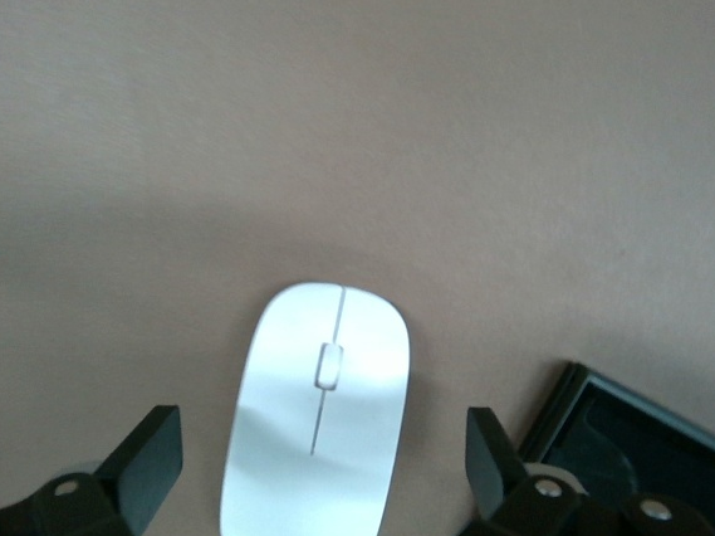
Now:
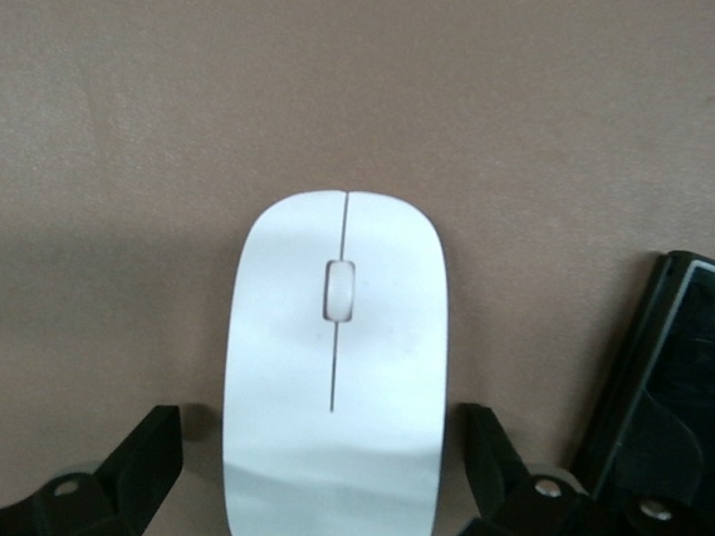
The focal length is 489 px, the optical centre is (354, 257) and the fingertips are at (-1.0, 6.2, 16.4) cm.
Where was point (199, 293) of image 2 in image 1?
[218, 343]
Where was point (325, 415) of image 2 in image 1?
[306, 457]
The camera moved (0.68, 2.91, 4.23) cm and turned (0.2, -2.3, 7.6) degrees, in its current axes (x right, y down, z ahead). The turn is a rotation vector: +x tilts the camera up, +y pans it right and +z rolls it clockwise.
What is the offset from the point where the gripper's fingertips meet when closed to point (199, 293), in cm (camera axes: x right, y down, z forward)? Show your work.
In image 1: (218, 343)
Lens distortion: small
Corrected for the turn = (218, 343) rotated by (-0.2, 2.3, -7.6) degrees = (251, 360)
Shift in y = 360 - 293 = 67 px
Pixels from centre = 360 - 257 = 103 px
Depth = (focal length * move down - pixels from centre * move ahead) / shift = (489 * 2.91 - 103 * 4.23) / 67 = (1422.99 - 435.69) / 67 = 987.3 / 67 = 14.7 cm
Right of the camera = (x - centre x) * depth / focal length = (199 - 354) * 14.7 / 489 = -4.7 cm
Down from the camera = (y - centre y) * depth / focal length = (293 - 257) * 14.7 / 489 = 1.1 cm
Offset = (right, down, depth) - fingertips = (-4.7, 1.1, 14.7) - (-1.0, 6.2, 16.4) = (-3.7, -5.1, -1.7) cm
Would closing now pinch that exact spot? no
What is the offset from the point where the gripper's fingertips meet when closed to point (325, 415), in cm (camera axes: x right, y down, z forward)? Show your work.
In image 1: (306, 457)
Lens distortion: small
Corrected for the turn = (306, 457) rotated by (-0.2, 2.3, -7.6) degrees = (353, 462)
Shift in y = 462 - 415 = 47 px
Pixels from centre = 462 - 257 = 205 px
Depth = (focal length * move down - pixels from centre * move ahead) / shift = (489 * 2.91 - 205 * 4.23) / 47 = (1422.99 - 867.15) / 47 = 555.84 / 47 = 11.8 cm
Right of the camera = (x - centre x) * depth / focal length = (325 - 354) * 11.8 / 489 = -0.7 cm
Down from the camera = (y - centre y) * depth / focal length = (415 - 257) * 11.8 / 489 = 3.8 cm
Offset = (right, down, depth) - fingertips = (-0.7, 3.8, 11.8) - (-1.0, 6.2, 16.4) = (0.3, -2.4, -4.6) cm
Would closing now pinch that exact spot? no
